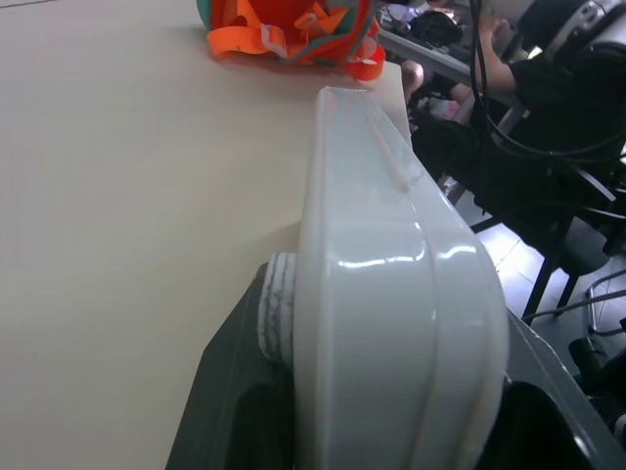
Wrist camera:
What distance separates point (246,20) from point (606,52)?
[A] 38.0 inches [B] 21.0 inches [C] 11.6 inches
C
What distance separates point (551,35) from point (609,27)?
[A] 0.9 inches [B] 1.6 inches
B
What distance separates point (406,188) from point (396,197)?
0.2 inches
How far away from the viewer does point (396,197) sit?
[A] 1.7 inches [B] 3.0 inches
B
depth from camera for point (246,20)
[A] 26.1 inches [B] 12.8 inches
B
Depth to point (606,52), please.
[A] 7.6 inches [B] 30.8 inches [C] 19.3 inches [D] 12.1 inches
D
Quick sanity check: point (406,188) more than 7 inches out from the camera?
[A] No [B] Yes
A
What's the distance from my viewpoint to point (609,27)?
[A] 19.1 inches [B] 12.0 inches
B
